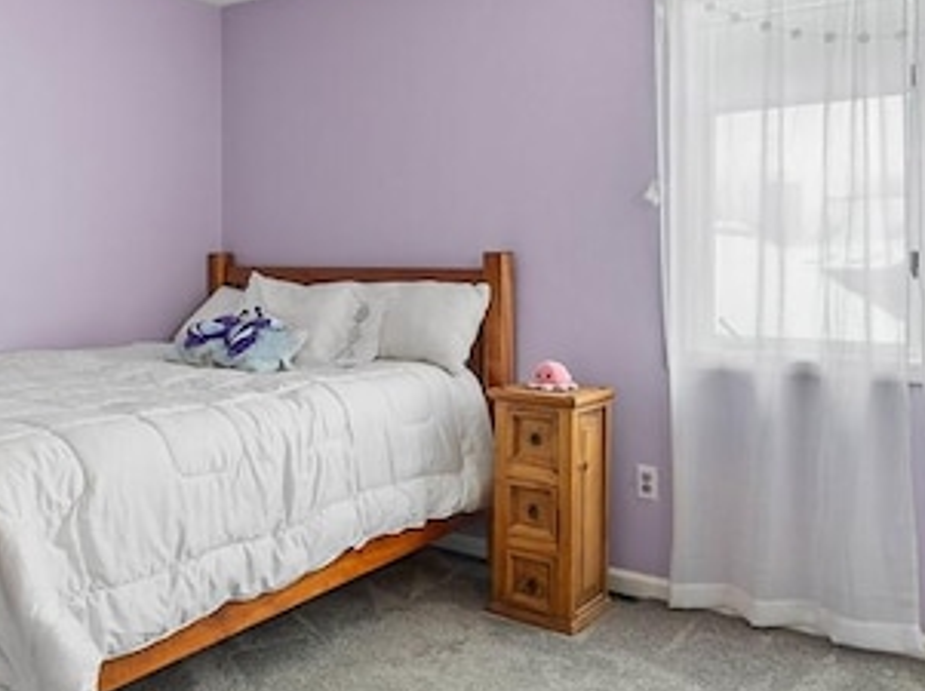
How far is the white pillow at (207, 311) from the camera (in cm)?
398.4
